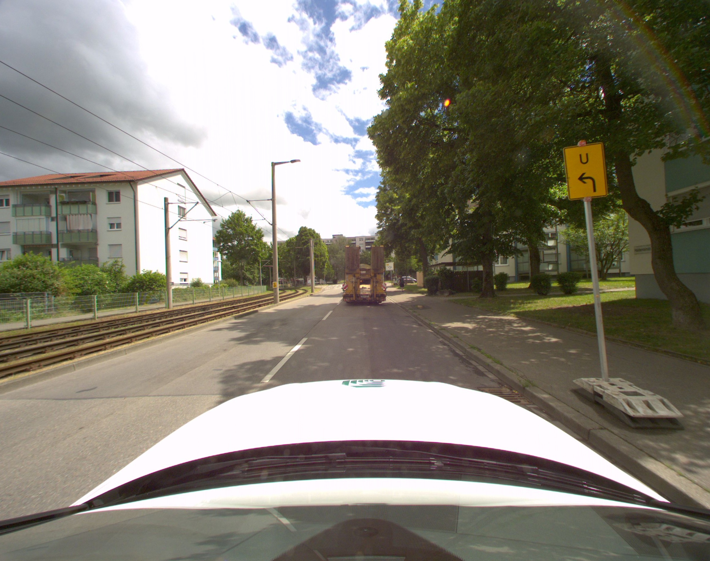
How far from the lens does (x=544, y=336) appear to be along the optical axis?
602 centimetres

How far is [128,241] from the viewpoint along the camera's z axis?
2665 cm

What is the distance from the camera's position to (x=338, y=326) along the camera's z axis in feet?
28.4

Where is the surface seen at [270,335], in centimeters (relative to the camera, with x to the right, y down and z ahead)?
(-248, 156, 736)

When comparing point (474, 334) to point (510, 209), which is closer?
point (474, 334)

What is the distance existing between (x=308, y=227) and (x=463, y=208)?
60531mm

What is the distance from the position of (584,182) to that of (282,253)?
258 ft

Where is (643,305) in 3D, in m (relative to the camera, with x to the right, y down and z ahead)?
(9.14, 0.83, 8.58)

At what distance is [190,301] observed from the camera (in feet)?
66.8

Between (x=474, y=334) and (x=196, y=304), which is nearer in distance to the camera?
(x=474, y=334)

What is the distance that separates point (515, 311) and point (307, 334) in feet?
23.4

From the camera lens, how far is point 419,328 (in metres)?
8.18

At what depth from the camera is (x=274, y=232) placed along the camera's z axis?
1795 cm

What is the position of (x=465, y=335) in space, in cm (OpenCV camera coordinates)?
(262, 139, 657)

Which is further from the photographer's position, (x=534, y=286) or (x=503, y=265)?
(x=503, y=265)

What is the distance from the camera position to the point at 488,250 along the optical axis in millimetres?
12741

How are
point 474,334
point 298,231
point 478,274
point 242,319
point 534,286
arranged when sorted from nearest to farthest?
point 474,334, point 242,319, point 534,286, point 478,274, point 298,231

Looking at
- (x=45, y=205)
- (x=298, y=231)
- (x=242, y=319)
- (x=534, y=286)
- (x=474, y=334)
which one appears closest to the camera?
(x=474, y=334)

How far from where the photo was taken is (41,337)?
9123 mm

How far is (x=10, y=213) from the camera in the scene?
27.1 metres

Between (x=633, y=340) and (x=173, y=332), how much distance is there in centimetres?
1183

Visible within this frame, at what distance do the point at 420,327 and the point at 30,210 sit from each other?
39.9 metres

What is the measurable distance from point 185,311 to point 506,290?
2171 cm
